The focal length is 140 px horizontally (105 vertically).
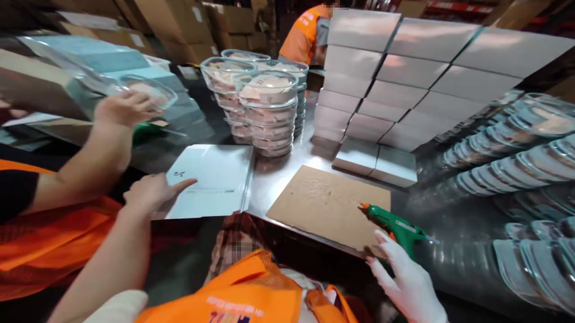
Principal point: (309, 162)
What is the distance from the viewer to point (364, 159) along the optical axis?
50.1 cm

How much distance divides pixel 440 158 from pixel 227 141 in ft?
3.303

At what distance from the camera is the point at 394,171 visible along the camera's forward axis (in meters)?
0.473

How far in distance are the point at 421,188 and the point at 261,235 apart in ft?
2.827

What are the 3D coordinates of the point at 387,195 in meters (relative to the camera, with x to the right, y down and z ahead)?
(0.261, 0.146, 0.475)

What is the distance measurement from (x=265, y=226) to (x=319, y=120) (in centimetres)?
59.8

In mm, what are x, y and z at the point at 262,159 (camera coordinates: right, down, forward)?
(-194, -17, 594)

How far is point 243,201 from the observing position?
1.295ft

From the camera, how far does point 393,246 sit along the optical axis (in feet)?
0.861

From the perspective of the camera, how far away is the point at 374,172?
0.484m

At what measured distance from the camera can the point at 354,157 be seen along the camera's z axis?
50.2 centimetres

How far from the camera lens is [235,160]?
459 mm

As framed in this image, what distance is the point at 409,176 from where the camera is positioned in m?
0.466

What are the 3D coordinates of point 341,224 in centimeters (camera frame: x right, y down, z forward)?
(8.9, 22.3, 39.1)

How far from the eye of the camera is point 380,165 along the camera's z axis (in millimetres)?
486
